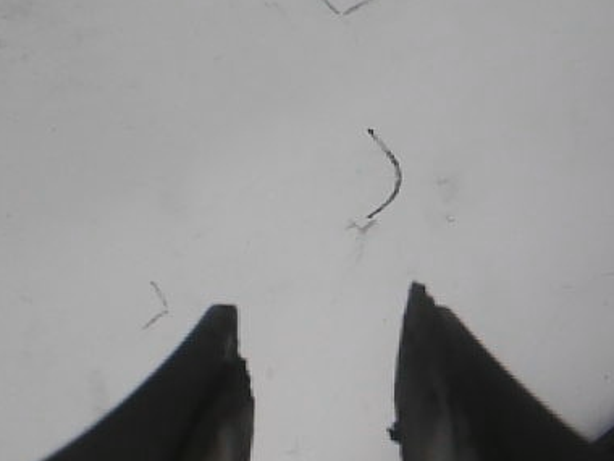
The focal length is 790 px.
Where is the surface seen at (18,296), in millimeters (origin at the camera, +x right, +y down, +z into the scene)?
(-115, 26, 325)

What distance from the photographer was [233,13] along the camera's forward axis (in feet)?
1.209

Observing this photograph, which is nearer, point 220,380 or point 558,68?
point 220,380

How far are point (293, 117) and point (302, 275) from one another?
73 millimetres

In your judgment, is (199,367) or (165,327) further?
(165,327)

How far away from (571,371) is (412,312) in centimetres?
20.0

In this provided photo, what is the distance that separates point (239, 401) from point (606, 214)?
248mm

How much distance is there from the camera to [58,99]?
1.170 ft

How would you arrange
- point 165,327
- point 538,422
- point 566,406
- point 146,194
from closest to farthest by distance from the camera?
point 538,422 → point 566,406 → point 165,327 → point 146,194

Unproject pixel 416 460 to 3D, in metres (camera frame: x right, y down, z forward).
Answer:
(0.015, 0.032, 0.112)

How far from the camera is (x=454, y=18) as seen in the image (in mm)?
361

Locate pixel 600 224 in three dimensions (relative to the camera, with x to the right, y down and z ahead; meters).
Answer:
(0.120, -0.003, 0.321)

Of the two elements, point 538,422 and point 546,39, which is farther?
point 546,39

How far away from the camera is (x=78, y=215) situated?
1.102 ft

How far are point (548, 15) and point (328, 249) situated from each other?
152 millimetres

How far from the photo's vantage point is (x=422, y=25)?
14.19 inches

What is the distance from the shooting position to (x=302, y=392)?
0.305m

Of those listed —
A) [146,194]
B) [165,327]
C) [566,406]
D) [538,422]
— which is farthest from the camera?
[146,194]

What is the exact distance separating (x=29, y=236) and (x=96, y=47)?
9.4 cm

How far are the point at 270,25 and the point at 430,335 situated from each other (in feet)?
0.922

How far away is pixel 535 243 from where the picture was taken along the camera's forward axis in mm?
320

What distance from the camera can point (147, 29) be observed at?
1.207 ft

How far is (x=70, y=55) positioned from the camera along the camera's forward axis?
0.364 m
